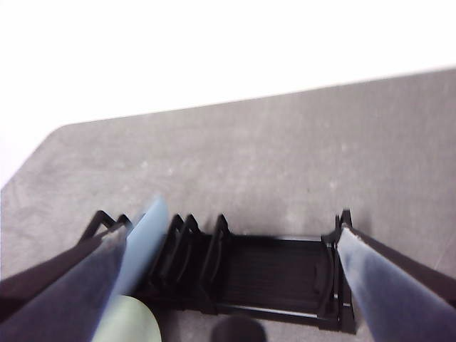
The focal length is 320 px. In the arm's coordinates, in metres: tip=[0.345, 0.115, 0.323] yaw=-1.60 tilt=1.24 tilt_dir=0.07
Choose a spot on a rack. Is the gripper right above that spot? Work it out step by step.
Rack: at (271, 273)
Spot straight below the gripper: below the image
Gap right in the image ≈ -0.028 m
Gap up in the image ≈ 0.157 m
Image right, in the arm's axes = (cos(yaw), sin(yaw)) = (cos(-1.60), sin(-1.60)) = (-0.029, -1.000)
Image up, in the arm's axes = (-sin(yaw), cos(yaw)) = (1.000, -0.029)
Move = gap right × image right + gap up × image up = -0.028 × (-0.029, -1.000) + 0.157 × (1.000, -0.029) = (0.158, 0.023) m
Goal = tip + move = (0.345, 0.115) + (0.158, 0.023) = (0.503, 0.138) m
Distance to move = √(0.158² + 0.023²) = 0.160 m
Lined up (within 0.02 m)? 0.160 ≥ 0.02, so no
